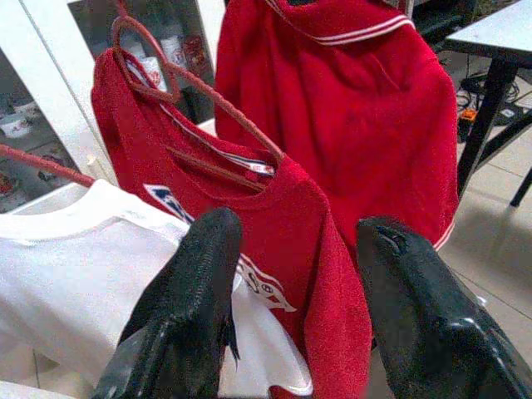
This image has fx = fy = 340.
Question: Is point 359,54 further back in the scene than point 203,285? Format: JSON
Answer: {"value": true}

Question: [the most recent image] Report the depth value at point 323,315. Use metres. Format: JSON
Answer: {"value_m": 0.300}

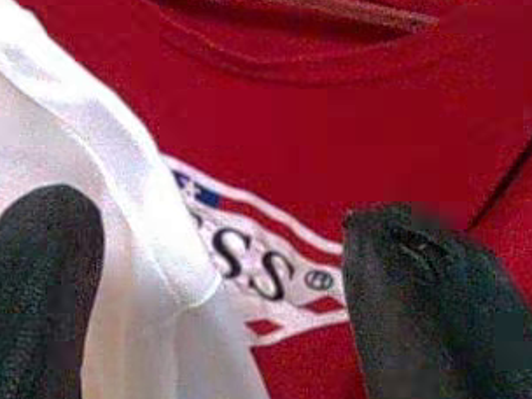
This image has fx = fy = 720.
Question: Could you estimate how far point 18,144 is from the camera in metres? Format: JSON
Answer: {"value_m": 0.200}

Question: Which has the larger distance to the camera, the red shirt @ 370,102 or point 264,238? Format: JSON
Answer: {"value": "point 264,238"}

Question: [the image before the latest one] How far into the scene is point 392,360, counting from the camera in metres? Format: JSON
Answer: {"value_m": 0.074}

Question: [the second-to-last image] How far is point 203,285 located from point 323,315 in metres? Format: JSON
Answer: {"value_m": 0.257}

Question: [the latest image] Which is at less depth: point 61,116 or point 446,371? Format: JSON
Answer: {"value": "point 446,371"}

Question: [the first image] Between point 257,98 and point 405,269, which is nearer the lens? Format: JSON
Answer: {"value": "point 405,269"}

